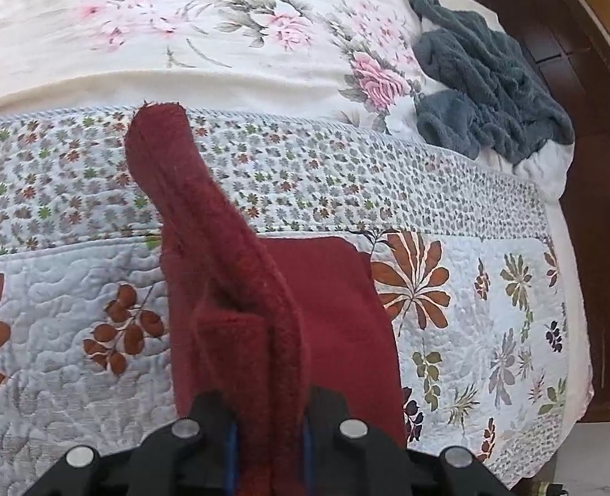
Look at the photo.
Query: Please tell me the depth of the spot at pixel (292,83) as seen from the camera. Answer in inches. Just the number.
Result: 18.7
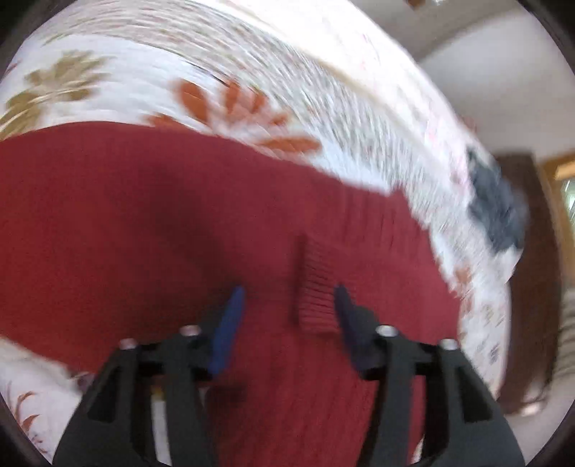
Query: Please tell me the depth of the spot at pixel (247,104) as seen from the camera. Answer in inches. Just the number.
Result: 7.0
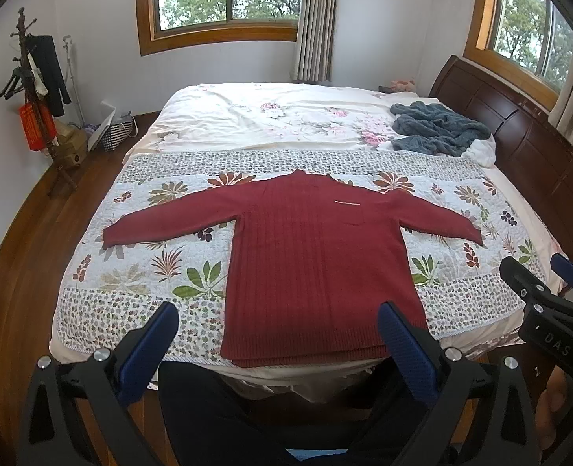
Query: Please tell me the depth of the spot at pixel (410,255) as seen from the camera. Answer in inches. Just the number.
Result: 24.7
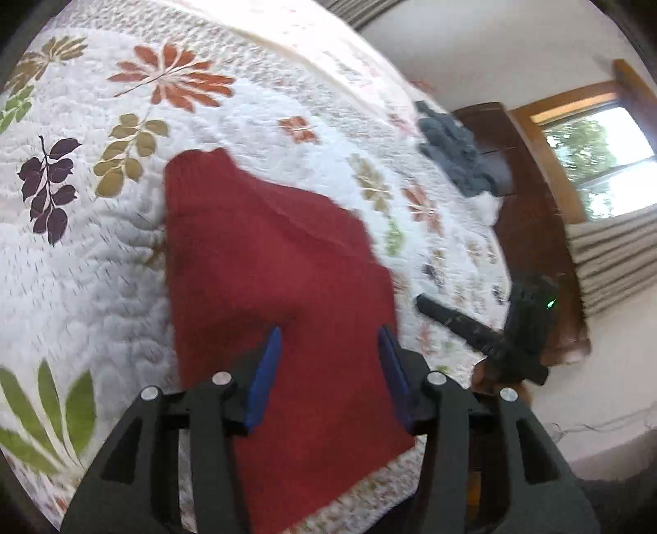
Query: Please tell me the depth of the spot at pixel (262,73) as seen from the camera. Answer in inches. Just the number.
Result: 12.5
